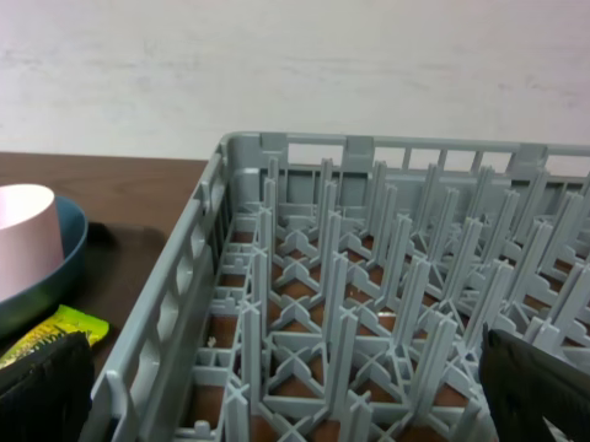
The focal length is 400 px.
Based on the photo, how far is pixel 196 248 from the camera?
0.306 metres

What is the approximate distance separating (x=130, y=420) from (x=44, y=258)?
7.49 inches

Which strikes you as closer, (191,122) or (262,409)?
(262,409)

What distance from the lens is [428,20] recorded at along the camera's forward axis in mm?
511

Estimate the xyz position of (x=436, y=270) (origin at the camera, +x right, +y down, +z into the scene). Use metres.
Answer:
(0.133, 0.047, 0.380)

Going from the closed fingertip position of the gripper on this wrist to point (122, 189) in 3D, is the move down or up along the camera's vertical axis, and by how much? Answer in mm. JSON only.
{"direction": "up", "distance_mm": 77}

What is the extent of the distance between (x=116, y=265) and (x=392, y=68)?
0.427 metres

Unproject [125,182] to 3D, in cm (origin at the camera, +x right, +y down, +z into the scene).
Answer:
(-23.8, -5.4, 54.9)

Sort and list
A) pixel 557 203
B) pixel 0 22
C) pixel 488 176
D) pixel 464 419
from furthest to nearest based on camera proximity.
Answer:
1. pixel 0 22
2. pixel 557 203
3. pixel 488 176
4. pixel 464 419

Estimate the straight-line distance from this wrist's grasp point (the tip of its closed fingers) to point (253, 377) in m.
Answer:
0.162

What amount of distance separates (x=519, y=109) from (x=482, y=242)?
0.812 feet

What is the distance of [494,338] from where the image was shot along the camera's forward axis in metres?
0.093

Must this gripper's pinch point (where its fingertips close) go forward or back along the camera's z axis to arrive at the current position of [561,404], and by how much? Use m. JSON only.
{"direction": "back", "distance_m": 0.024}

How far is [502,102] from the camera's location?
561mm

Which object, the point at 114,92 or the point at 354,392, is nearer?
the point at 354,392

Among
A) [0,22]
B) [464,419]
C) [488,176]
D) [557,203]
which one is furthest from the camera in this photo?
[0,22]

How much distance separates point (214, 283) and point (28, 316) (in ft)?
0.470

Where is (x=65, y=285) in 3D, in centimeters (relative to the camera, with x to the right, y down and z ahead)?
(-19.0, 5.3, 32.0)

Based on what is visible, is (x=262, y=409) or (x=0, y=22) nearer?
(x=262, y=409)

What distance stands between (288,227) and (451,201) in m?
0.171

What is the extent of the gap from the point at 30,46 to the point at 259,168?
39.2 centimetres

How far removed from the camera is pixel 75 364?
92 mm

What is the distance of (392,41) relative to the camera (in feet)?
1.721

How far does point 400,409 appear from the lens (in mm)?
255

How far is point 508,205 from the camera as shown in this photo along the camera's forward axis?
362 millimetres

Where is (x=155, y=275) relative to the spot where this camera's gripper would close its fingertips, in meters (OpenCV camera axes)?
(-0.075, -0.003, 0.130)

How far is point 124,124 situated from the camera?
1.958 ft
